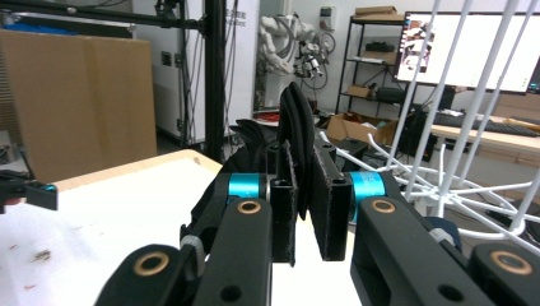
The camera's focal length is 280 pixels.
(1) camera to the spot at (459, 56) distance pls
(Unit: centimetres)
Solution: 137.7 centimetres.
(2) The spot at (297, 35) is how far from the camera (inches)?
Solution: 119.8 inches.
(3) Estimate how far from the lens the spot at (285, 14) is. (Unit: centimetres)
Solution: 303.2 centimetres.
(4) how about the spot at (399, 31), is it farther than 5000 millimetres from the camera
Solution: No.
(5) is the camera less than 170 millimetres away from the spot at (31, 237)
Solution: No.
